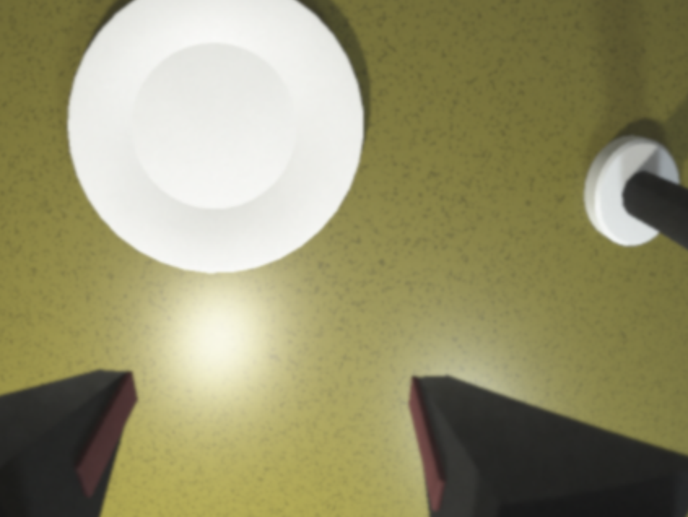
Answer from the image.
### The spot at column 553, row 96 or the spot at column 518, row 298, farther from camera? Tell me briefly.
I think the spot at column 518, row 298.

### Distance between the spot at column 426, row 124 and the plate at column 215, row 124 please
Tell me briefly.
Close to 15.3 cm.

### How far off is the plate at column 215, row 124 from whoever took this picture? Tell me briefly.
About 35.4 cm.

